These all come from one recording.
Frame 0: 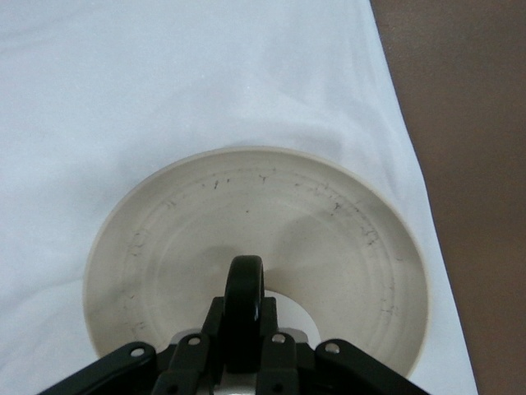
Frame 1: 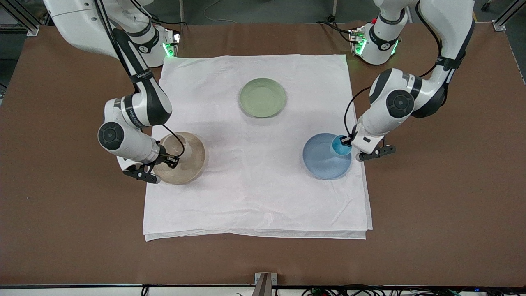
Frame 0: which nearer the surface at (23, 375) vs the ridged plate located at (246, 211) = ridged plate located at (246, 211)
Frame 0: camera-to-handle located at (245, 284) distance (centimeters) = 16.1
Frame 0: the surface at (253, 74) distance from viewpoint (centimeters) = 20.2
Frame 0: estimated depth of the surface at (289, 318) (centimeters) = 22.7
